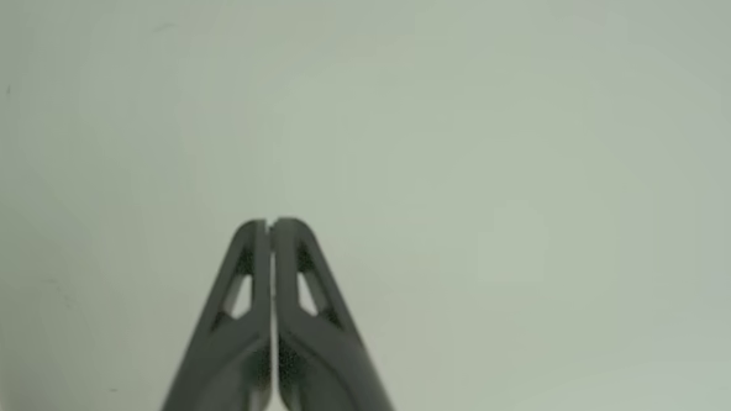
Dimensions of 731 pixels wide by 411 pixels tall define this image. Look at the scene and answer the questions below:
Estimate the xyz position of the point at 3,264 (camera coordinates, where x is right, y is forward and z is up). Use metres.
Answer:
(-0.475, 0.726, -0.080)

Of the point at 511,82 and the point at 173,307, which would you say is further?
the point at 173,307

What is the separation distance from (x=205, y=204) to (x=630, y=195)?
0.502 m

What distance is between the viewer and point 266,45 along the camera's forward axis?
0.617 meters

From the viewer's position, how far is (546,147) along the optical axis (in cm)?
72.1

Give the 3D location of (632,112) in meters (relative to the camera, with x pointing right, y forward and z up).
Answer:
(0.286, 0.709, 0.102)

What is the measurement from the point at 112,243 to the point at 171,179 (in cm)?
12.7

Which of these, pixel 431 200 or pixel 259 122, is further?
pixel 431 200

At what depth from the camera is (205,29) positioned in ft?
1.968

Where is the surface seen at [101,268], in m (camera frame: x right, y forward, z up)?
(-0.343, 0.745, -0.083)

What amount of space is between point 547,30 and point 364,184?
9.92 inches

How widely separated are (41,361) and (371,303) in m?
0.490

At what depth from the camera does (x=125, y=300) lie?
778mm

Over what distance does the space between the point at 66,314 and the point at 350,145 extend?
46.0 cm

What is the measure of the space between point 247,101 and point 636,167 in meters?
0.451

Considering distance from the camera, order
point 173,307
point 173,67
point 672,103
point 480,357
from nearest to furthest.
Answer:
point 173,67 < point 672,103 < point 173,307 < point 480,357

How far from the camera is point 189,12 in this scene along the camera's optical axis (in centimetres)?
58.9

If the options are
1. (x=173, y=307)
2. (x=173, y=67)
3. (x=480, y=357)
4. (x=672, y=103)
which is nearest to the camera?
(x=173, y=67)

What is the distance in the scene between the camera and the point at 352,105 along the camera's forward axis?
0.667 m

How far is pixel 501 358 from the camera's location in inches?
35.32

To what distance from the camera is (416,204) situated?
0.744m

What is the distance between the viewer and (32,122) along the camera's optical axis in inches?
24.72

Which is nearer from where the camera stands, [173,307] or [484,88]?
[484,88]
